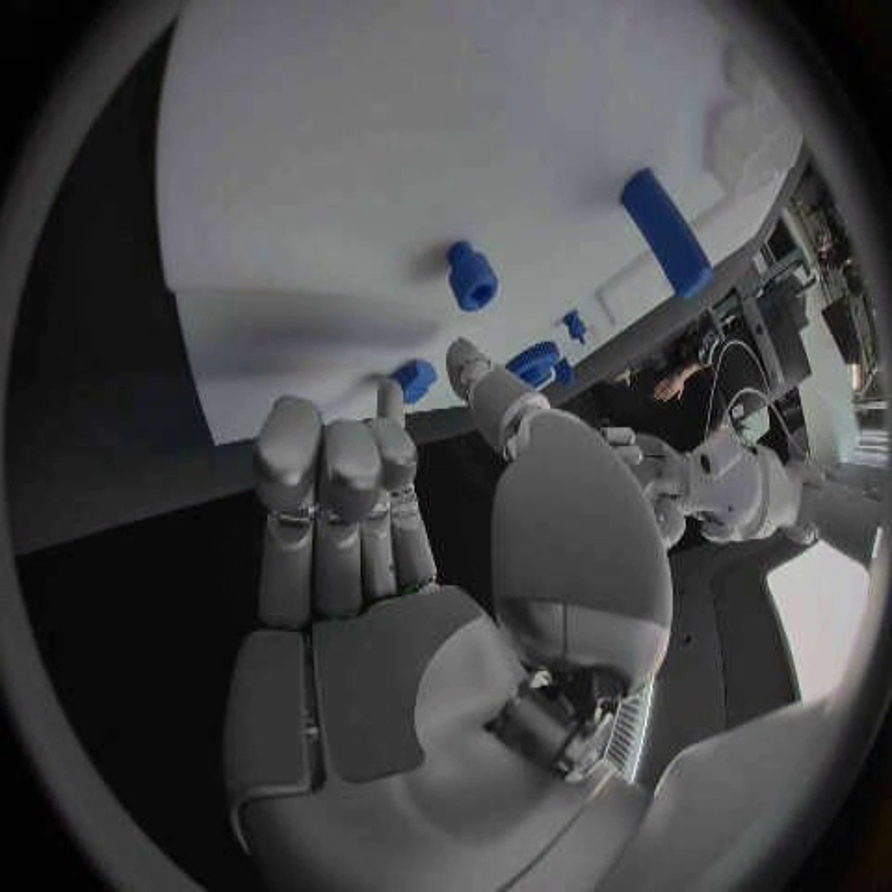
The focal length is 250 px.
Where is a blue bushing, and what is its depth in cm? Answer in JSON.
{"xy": [472, 279], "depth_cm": 6.3}
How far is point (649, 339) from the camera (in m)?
0.410
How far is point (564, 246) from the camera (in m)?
0.088
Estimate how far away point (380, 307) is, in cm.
9.4
